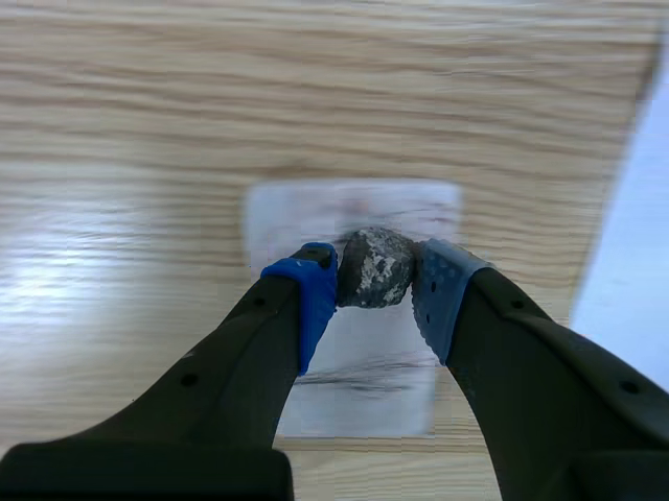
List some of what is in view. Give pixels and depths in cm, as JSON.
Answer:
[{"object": "mineral", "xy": [375, 267], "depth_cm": 12.3}, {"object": "white streak plate", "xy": [418, 209], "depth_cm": 11.6}]

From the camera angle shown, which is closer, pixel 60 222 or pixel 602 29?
pixel 602 29

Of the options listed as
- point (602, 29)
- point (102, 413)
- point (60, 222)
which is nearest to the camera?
point (602, 29)

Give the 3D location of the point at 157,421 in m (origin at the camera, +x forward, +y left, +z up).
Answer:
(0.064, 0.028, -0.026)

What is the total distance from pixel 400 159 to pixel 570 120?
5.0 centimetres

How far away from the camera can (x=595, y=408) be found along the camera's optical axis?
6.8 centimetres

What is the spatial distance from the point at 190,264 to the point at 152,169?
1.30 inches

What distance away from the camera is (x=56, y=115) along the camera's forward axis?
4.58 inches

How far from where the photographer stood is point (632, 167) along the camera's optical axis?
12.4cm

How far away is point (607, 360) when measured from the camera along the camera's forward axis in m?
0.08

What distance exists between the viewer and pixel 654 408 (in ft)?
0.21

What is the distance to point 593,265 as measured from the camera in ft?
0.46

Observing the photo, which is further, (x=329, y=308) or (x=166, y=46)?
(x=329, y=308)

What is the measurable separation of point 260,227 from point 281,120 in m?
0.03

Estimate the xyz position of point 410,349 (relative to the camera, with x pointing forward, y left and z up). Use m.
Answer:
(0.138, -0.024, -0.031)

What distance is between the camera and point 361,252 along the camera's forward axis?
12.6cm

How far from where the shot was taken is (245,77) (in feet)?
0.37

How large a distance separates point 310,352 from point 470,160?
2.93 inches
